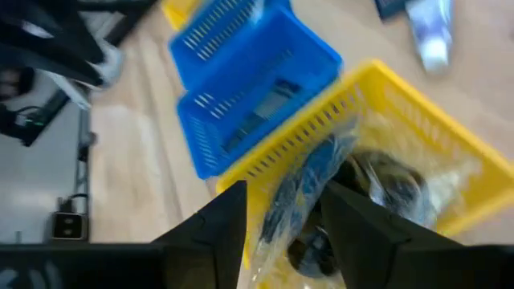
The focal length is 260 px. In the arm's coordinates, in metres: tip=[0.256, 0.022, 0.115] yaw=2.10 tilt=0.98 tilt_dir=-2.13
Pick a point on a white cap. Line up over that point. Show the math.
White cap: at (434, 51)
Going straight down, the gripper lands at: (362, 227)
Error right in the image ≈ 0.080 m
Error up in the image ≈ 0.117 m
Image right, in the arm's axes = (cos(yaw), sin(yaw)) = (cos(2.10), sin(2.10)) = (-0.505, 0.863)
Image up, in the arm's axes = (-sin(yaw), cos(yaw)) = (-0.863, -0.505)
Move = error right × image right + error up × image up = 0.080 × (-0.505, 0.863) + 0.117 × (-0.863, -0.505) = (-0.141, 0.010) m
New position = tip + move = (0.256, 0.022) + (-0.141, 0.010) = (0.115, 0.032) m
Length of the move = √((-0.141)² + 0.010²) = 0.141 m
Already lined up (within 0.02 m)? 0.141 ≥ 0.02, so no
